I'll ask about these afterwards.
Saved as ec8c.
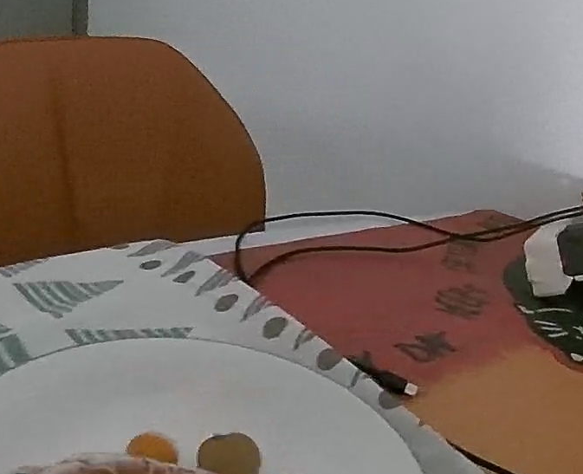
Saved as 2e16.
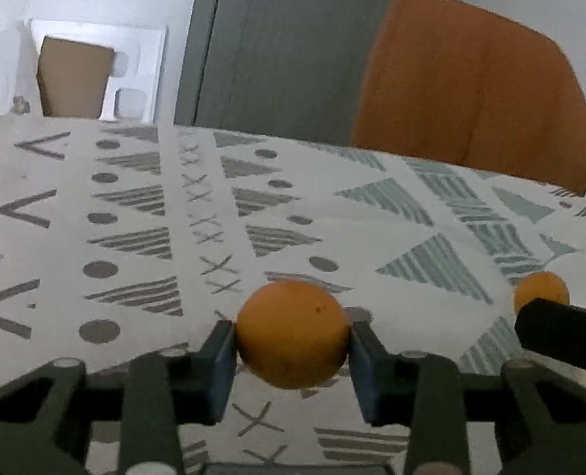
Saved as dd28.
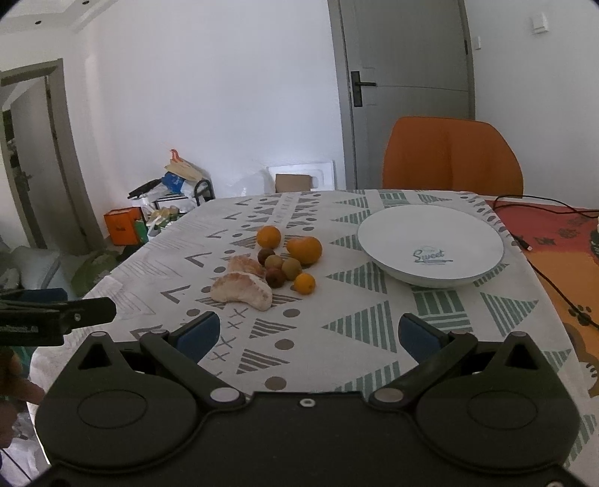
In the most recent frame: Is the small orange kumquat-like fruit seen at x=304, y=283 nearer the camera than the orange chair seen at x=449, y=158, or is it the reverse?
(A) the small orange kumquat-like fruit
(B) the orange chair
(A)
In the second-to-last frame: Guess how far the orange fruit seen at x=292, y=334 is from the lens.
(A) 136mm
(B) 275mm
(A)
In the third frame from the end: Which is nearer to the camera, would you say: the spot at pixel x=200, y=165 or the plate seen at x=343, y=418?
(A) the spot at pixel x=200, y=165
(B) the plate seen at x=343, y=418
(B)
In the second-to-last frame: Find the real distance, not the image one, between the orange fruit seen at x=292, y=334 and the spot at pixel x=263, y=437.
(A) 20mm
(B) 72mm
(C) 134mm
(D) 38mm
(B)
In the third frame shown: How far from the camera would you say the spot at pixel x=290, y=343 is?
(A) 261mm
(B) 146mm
(A)
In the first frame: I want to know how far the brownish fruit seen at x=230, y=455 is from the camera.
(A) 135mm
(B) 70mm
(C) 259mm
(C)
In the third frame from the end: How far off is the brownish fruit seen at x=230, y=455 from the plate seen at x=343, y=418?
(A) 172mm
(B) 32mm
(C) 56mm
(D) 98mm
(C)
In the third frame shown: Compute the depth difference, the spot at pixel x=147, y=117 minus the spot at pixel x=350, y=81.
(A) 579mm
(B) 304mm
(B)
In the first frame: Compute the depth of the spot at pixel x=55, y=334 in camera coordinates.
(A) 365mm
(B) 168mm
(A)
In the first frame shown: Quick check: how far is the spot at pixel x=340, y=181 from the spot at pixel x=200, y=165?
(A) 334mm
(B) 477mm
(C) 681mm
(A)
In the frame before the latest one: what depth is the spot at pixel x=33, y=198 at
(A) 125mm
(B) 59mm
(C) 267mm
(C)
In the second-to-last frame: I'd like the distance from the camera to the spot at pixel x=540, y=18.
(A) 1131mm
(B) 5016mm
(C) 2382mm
(A)
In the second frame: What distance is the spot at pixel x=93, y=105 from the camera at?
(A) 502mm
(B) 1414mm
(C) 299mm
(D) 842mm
(B)
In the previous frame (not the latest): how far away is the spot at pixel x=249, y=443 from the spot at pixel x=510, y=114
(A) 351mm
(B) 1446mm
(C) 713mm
(C)
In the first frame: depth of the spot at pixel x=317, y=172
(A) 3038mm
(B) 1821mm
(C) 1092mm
(C)
